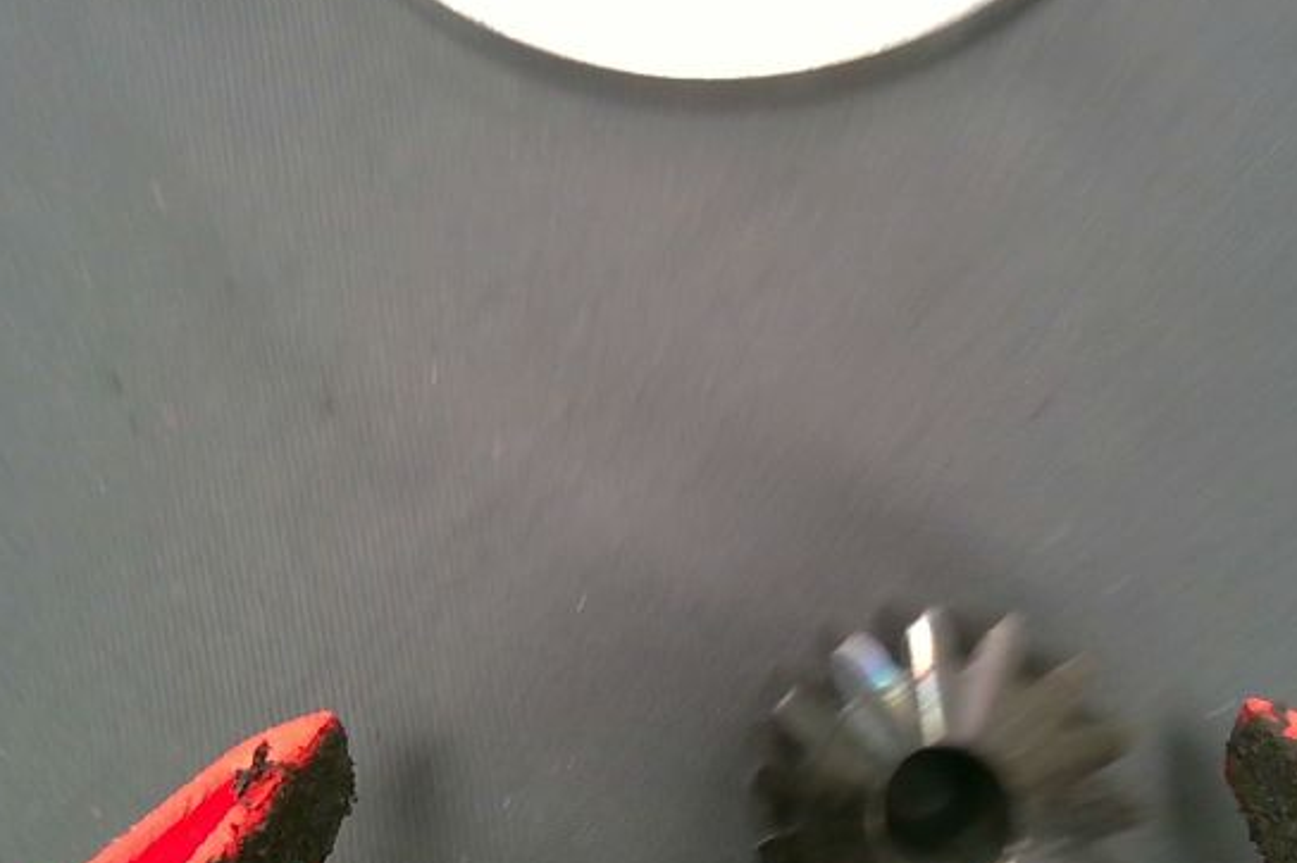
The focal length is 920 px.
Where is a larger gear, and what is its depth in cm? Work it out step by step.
Pixel: (942, 804)
Endpoints: (772, 818), (1134, 806)
Size in pixels = sqrt((1134 - 772)^2 + (818 - 806)^2) = 362 px
Real size ≈ 3.9 cm
Depth = focal length * real size / size in pixels = 920 * 3.9 / 362 = 9.9 cm
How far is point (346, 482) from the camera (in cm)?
12.3
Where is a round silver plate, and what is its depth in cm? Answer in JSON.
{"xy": [714, 10], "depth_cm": 11.8}
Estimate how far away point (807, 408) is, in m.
0.122
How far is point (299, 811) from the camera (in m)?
0.085
